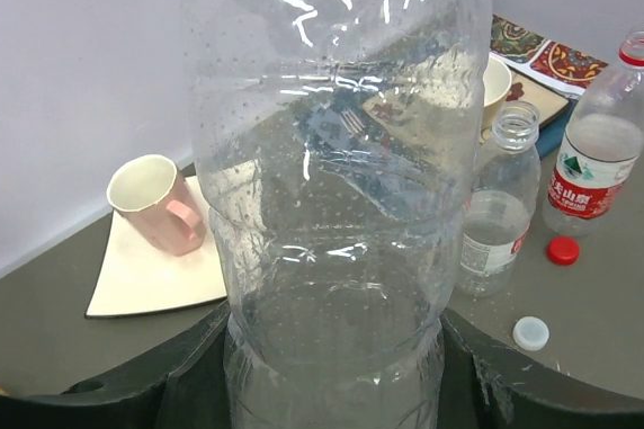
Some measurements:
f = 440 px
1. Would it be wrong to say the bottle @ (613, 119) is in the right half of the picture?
no
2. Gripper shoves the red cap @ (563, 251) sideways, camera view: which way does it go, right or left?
right
